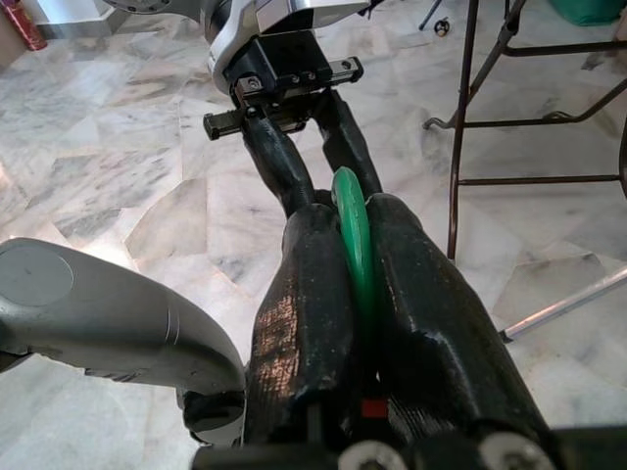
What's the length of the vector from pixel column 554, row 272 to pixel column 69, row 219? Measure in centimeters. Roughly is fine. Leave out the unit.
147
Which has the larger depth value, pixel column 554, row 272 or pixel column 520, row 455?
pixel column 554, row 272
Could you tell me how far apart pixel column 520, row 455 and pixel column 578, row 443 really are? Measure in centimeters. Roughly is fine. Leave out the unit.
1
pixel column 578, row 443 vs pixel column 233, row 386, which is further away
pixel column 233, row 386
Quick one: depth of pixel column 259, row 154? Measure in centimeters. Roughly is fine. Leave out the unit.
18
How much distance separates the camera from pixel column 5, row 336? Measure in centimeters. Roughly is fine. Leave out the unit.
26
